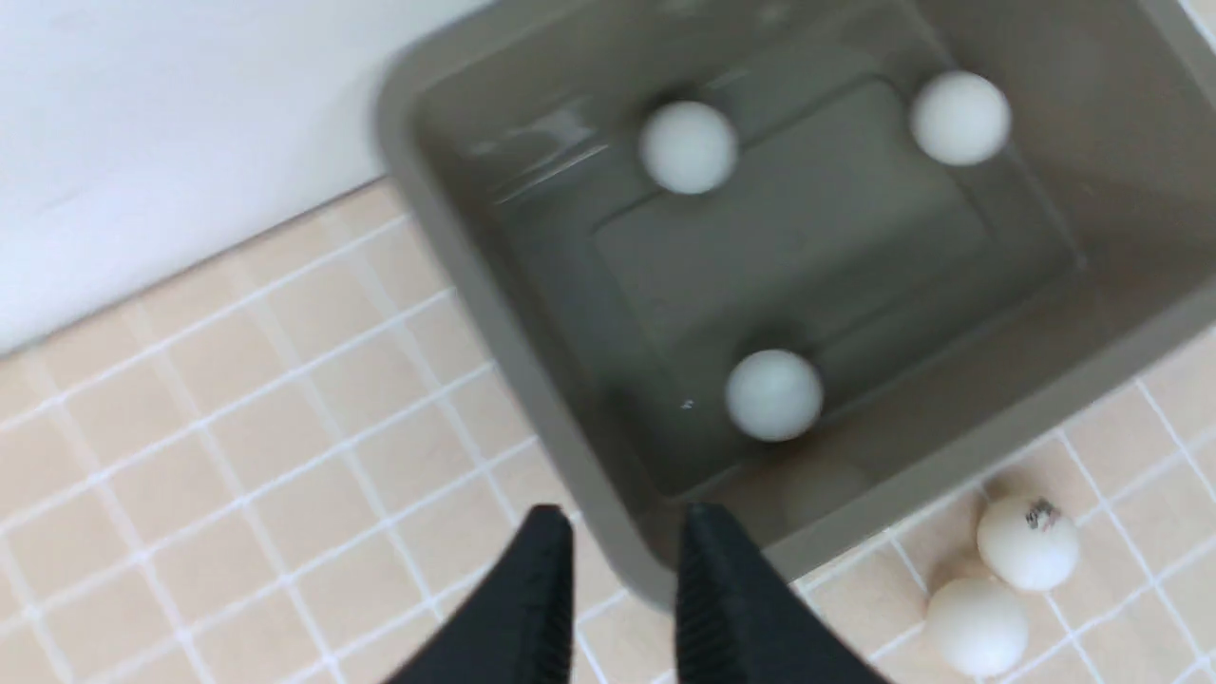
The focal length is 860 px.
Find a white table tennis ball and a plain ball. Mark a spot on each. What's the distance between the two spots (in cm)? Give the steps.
White table tennis ball: pixel (960, 107), depth ≈ 39.4 cm
Plain ball: pixel (1028, 540), depth ≈ 36.0 cm
Difference across the image ≈ 19.1 cm
Depth difference = 39.4 - 36.0 = 3.4 cm
Straight-line distance = sqrt(difference across the image^2 + depth difference^2) = sqrt(19.1^2 + 3.4^2) = 19.4 cm
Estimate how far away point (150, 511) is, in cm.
37.0
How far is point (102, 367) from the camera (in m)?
0.38
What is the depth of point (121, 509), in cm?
36.9
